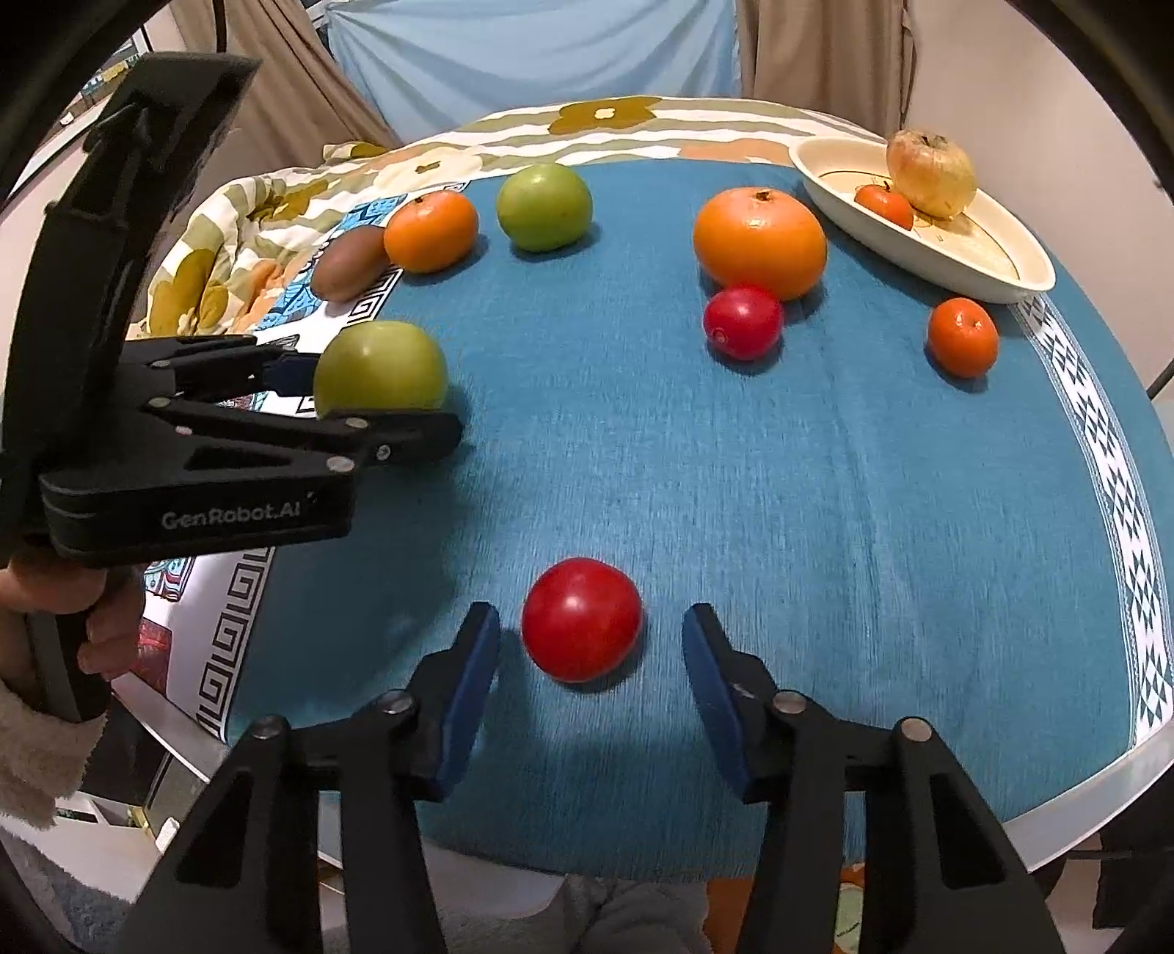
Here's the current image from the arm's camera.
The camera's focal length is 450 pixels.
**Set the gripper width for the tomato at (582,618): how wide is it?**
around 0.031 m

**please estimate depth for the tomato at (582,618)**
around 0.106 m

